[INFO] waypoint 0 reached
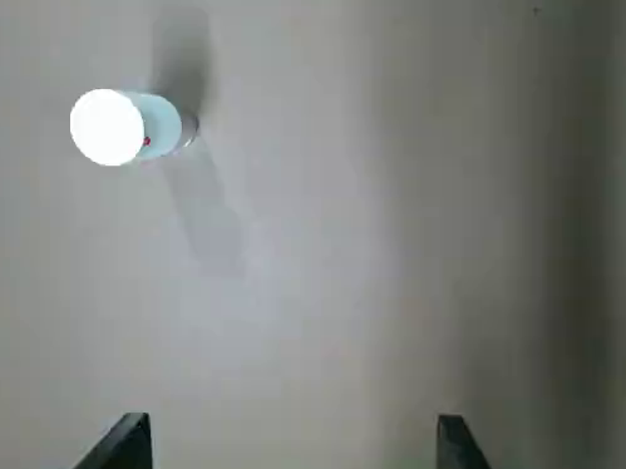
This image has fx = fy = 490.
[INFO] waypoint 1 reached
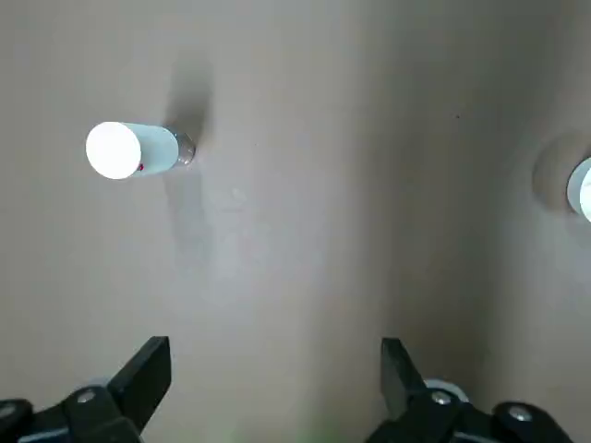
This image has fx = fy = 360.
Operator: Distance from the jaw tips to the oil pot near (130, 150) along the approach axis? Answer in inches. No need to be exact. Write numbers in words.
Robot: Nine inches
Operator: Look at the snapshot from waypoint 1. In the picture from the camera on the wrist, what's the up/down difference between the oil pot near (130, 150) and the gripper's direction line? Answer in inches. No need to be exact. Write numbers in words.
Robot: Four inches up
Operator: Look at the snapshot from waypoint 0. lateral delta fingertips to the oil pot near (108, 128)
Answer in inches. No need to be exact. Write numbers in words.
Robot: Seven inches left
